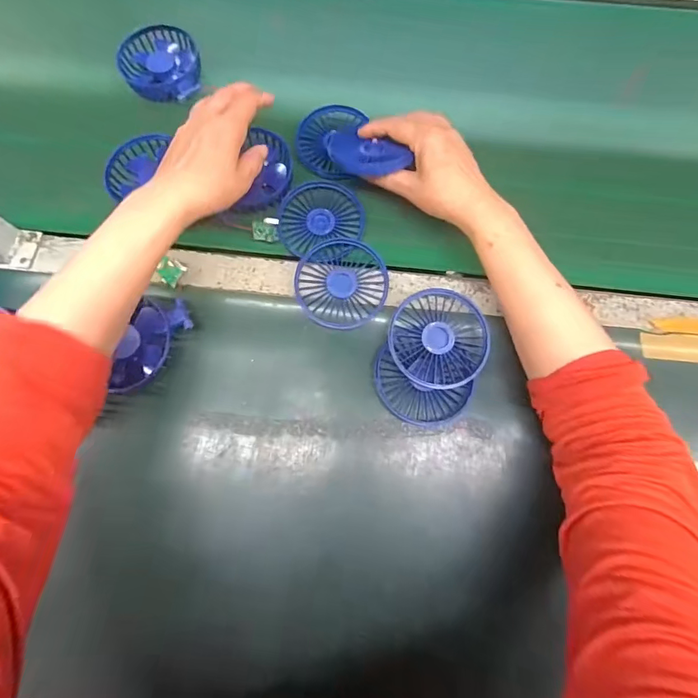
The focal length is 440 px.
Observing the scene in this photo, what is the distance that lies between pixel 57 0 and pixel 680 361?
34.66 inches

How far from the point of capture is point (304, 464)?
40.8cm

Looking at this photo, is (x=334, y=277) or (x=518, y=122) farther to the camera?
(x=518, y=122)

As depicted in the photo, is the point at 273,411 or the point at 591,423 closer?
the point at 591,423

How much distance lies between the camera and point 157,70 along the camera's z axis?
453 mm

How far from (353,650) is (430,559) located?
3.43 inches

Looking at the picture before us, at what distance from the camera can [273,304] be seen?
1.405 feet

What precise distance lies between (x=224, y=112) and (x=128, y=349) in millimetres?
221

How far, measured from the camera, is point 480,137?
1.962 feet

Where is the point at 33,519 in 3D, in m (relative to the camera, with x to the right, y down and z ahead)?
(-0.183, 0.095, 0.270)

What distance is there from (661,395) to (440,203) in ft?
0.855

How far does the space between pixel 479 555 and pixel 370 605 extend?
9.6 cm

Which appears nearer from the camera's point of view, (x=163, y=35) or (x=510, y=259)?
(x=510, y=259)

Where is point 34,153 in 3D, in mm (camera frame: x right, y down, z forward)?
(-390, -243, 508)

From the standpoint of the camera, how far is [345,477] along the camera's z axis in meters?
0.405

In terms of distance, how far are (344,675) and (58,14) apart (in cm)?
86.0

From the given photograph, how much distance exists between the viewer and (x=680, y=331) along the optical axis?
408 mm

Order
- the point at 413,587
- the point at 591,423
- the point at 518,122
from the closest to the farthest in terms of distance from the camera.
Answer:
the point at 591,423
the point at 413,587
the point at 518,122

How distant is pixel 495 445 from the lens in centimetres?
40.6

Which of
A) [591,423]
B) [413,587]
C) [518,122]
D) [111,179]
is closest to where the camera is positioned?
[591,423]

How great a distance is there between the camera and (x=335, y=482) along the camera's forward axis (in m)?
0.405

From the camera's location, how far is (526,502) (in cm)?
39.5

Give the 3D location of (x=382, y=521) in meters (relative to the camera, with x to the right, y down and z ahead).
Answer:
(0.027, 0.140, 0.398)
